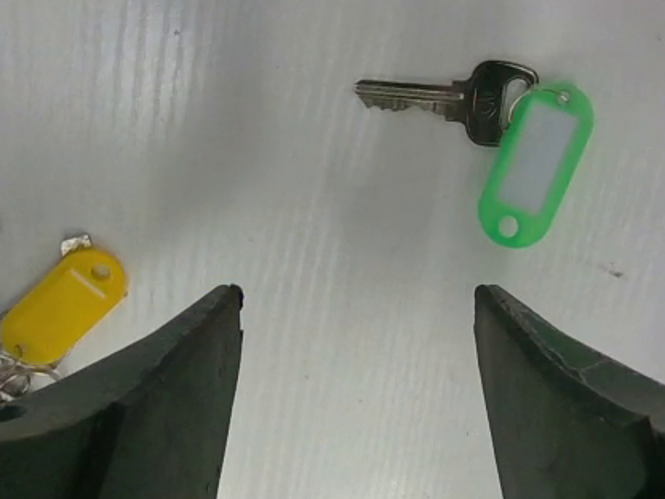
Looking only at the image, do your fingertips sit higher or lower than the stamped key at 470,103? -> lower
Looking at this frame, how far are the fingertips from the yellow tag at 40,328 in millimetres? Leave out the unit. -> 118
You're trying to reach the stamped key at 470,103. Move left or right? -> right
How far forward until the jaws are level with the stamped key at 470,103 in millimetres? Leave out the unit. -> 60
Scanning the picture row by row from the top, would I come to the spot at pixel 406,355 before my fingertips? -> no
